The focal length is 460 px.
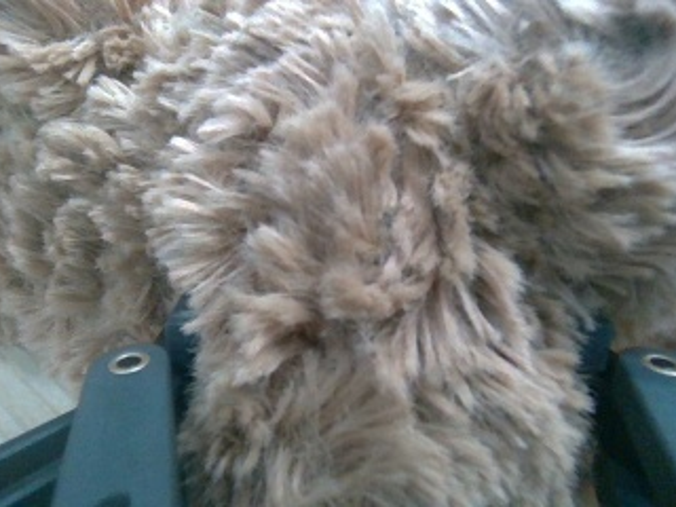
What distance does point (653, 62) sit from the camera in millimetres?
67

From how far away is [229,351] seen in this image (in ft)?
0.23

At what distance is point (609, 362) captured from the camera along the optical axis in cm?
7.3

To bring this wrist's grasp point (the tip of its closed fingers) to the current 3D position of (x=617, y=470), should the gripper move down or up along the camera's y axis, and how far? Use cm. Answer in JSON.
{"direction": "down", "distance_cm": 2.6}

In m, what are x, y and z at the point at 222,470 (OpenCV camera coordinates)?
(-0.018, 0.033, 0.070)

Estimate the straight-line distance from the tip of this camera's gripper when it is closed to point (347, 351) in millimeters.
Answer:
44

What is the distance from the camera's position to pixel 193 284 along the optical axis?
0.248ft

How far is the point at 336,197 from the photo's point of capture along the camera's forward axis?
0.229 ft

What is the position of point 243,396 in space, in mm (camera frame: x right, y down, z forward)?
(-15, 22, 71)

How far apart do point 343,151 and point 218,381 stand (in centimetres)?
4.1

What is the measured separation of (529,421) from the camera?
0.07 meters

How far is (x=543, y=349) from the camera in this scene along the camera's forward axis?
0.235 ft

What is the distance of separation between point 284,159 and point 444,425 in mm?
47

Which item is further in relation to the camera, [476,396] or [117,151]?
[117,151]

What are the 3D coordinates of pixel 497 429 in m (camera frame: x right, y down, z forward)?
(0.023, 0.025, 0.066)

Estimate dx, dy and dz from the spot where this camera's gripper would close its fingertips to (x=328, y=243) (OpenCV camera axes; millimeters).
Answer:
(-7, -8, -42)

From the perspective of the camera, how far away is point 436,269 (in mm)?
71

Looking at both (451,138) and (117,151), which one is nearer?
(451,138)

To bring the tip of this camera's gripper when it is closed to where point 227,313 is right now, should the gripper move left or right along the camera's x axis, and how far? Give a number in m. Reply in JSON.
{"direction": "left", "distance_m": 0.024}

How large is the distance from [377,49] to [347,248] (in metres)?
0.03

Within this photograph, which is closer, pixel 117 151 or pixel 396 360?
pixel 396 360

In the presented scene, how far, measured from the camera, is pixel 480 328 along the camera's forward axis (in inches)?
2.70
